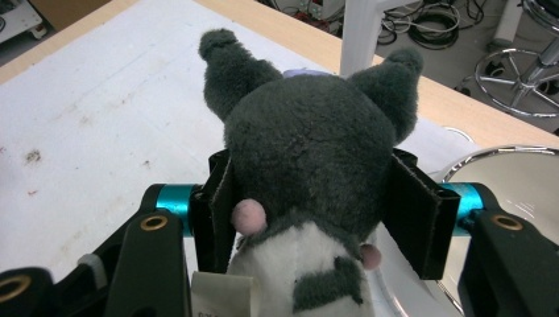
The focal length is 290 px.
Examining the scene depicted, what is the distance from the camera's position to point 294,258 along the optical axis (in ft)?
0.225

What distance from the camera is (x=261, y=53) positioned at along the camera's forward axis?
40.5 centimetres

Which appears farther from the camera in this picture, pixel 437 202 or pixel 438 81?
pixel 438 81

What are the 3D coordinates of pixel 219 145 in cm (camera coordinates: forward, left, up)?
(33.4, 6.9, 1.4)

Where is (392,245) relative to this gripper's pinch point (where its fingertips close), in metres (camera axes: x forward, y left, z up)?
(0.143, -0.092, -0.071)

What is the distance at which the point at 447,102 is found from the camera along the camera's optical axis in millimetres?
363

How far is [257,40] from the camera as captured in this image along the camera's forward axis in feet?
1.379

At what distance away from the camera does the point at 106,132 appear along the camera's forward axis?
36.4 centimetres

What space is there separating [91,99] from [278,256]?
43.3 centimetres

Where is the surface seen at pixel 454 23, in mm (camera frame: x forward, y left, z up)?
(1311, -808, 622)

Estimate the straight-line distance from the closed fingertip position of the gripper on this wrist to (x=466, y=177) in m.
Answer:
0.165

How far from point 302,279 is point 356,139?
0.127ft

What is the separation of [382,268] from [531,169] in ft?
0.432

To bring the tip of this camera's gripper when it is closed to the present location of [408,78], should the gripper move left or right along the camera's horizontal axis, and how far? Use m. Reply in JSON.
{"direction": "right", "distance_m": 0.033}

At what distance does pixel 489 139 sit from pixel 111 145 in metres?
0.453

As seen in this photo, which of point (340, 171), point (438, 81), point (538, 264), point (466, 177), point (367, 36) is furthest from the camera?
point (438, 81)

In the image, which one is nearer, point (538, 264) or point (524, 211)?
point (538, 264)

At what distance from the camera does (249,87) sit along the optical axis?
0.309 ft

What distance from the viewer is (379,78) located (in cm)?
9.2

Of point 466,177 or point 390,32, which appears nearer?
point 466,177

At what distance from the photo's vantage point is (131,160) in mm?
337

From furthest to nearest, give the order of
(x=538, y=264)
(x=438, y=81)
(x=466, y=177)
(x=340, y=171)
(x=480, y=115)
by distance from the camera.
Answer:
(x=438, y=81) > (x=480, y=115) > (x=466, y=177) > (x=340, y=171) > (x=538, y=264)

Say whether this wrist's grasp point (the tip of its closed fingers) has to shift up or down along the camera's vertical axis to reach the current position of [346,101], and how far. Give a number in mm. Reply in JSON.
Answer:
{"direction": "up", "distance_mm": 23}

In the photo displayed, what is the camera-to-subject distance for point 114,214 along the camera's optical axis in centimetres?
30.4

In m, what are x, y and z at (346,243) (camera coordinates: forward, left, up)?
(0.074, -0.017, -0.022)

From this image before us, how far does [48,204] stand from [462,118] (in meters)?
0.494

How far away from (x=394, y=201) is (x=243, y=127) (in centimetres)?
5.1
